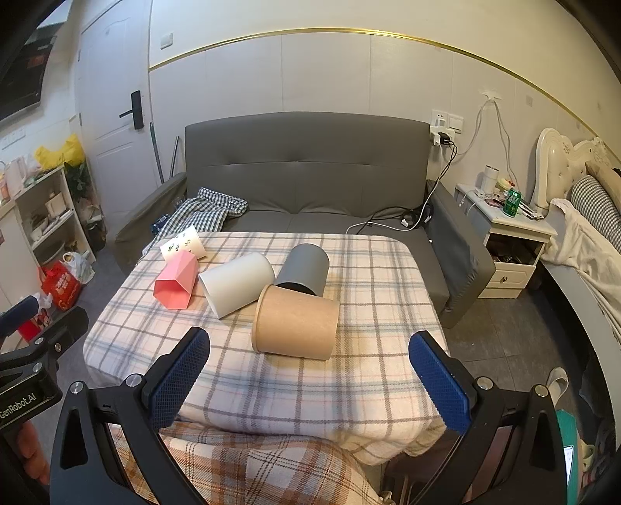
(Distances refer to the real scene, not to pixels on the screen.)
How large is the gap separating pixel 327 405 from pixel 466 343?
0.894 m

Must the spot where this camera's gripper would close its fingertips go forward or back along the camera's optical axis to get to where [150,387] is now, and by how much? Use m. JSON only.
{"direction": "back", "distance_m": 0.071}

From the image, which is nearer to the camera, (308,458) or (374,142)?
(308,458)

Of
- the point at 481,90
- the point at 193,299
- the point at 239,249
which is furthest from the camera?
the point at 481,90

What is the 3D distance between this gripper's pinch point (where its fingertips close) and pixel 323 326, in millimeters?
123

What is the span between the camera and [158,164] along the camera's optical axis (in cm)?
102.2

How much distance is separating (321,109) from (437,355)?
1112 millimetres

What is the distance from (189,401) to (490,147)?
145.5 centimetres

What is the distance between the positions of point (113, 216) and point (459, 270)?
2282mm

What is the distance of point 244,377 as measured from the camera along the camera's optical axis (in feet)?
0.855

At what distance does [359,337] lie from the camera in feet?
1.021

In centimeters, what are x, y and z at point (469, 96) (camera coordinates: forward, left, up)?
(74.1, -75.2, 77.9)

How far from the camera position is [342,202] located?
40.37 inches

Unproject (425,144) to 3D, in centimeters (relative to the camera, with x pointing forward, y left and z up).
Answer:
(84.9, -49.1, 49.6)

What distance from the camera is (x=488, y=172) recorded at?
858 mm

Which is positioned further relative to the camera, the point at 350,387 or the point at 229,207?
the point at 229,207

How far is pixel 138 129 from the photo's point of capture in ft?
3.347

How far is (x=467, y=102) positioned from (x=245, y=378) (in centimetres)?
131.8

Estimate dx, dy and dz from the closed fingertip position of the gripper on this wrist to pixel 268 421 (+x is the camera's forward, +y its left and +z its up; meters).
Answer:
(0.085, 0.047, -0.138)

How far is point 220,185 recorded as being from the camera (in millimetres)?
1059

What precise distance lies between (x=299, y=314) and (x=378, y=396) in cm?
13.6

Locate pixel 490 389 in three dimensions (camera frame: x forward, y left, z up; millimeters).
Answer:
(56, -62, -45)

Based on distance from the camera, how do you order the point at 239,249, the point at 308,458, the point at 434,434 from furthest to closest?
the point at 239,249, the point at 434,434, the point at 308,458

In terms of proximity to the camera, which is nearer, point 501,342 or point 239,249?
point 239,249

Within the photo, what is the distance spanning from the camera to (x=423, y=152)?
34.07 inches

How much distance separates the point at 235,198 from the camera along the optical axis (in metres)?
1.061

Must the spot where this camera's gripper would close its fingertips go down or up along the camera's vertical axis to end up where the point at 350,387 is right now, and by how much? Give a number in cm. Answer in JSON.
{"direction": "down", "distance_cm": 11.2}
